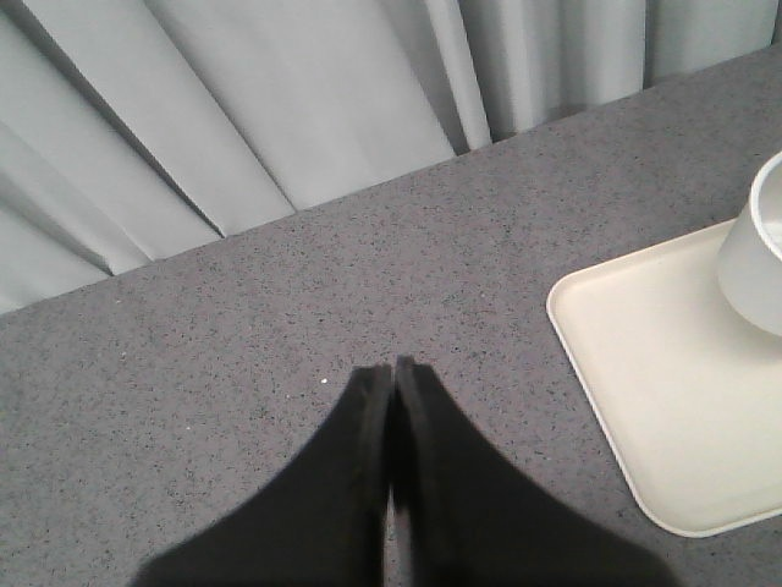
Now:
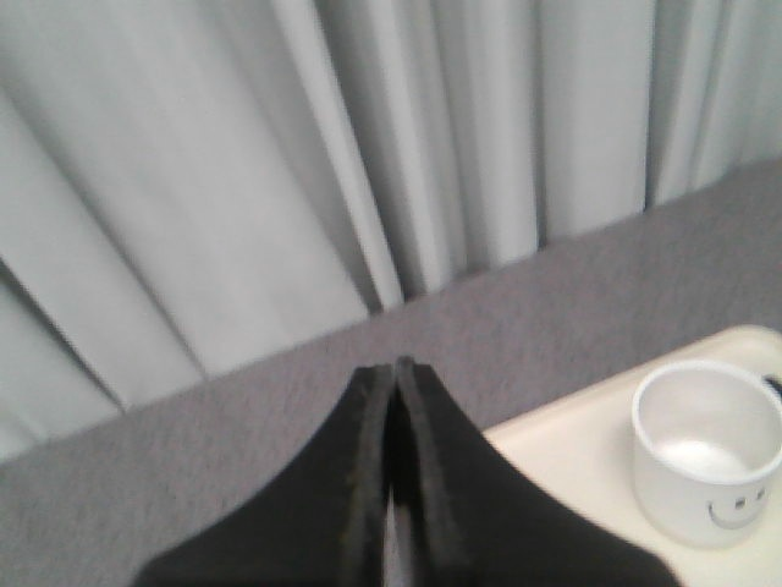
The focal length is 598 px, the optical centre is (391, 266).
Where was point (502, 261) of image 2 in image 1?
[602, 101]
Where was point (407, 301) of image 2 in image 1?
[495, 141]
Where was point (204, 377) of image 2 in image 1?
[296, 210]
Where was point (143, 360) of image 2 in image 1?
[240, 189]
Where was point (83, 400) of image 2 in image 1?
[187, 224]
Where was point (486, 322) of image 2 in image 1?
[580, 165]
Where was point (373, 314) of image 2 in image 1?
[459, 155]
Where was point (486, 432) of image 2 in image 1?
[574, 271]
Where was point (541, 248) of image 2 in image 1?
[647, 89]
